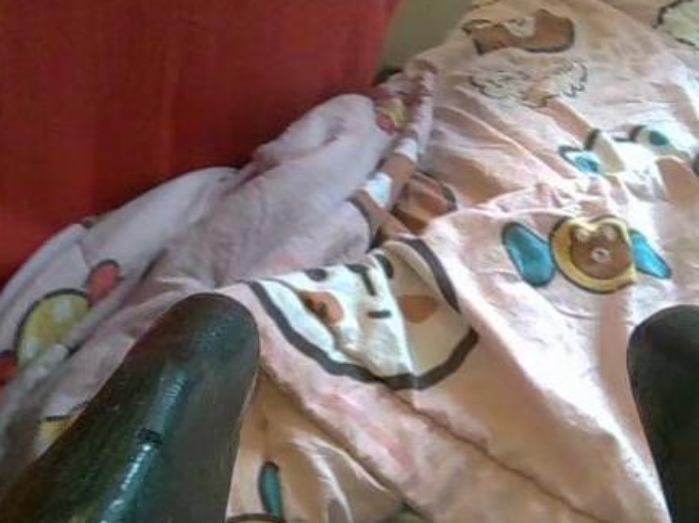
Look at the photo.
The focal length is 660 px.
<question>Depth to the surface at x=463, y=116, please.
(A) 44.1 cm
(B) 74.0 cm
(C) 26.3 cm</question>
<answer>(B)</answer>
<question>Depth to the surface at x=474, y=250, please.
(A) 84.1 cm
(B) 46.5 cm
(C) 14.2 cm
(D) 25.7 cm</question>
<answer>(B)</answer>
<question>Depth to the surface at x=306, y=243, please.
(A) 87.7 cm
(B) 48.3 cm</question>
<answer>(B)</answer>
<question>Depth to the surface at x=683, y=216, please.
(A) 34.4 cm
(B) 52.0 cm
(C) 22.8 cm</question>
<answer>(B)</answer>
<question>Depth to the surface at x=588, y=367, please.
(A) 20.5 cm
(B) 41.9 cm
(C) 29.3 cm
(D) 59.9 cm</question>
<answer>(B)</answer>
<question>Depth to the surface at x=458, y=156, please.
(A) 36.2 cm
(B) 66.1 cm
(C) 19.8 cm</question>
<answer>(B)</answer>
